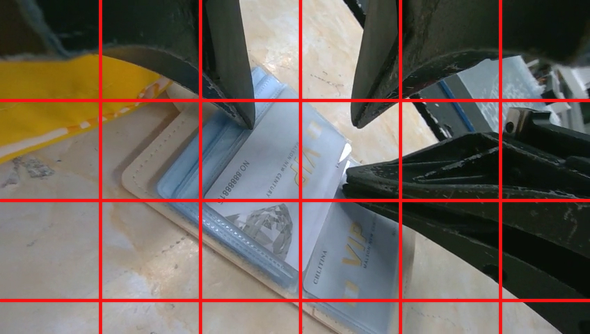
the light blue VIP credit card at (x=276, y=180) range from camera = 14.3 cm
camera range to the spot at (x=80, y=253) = 9.7 cm
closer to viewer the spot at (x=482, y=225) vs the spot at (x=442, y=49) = The spot at (x=442, y=49)
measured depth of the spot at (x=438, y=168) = 15.3 cm
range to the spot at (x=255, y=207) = 13.1 cm
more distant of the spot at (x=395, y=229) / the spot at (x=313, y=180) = The spot at (x=395, y=229)
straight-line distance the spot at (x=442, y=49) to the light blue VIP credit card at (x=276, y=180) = 9.9 cm
